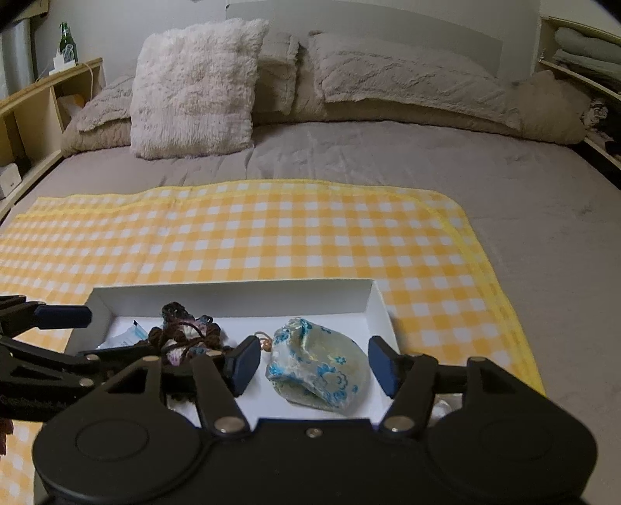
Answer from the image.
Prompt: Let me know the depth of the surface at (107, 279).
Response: About 33.7 centimetres.

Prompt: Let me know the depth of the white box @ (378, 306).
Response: About 26.2 centimetres.

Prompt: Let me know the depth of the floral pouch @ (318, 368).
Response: About 21.5 centimetres.

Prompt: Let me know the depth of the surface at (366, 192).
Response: About 46.9 centimetres.

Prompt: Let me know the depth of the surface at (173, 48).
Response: About 47.9 centimetres.

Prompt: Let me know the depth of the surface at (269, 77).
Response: About 64.0 centimetres.

